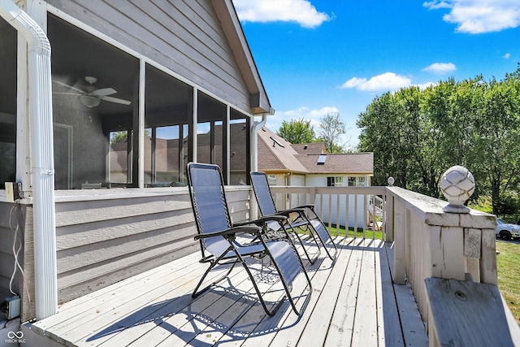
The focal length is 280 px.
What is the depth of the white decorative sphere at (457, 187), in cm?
128.0
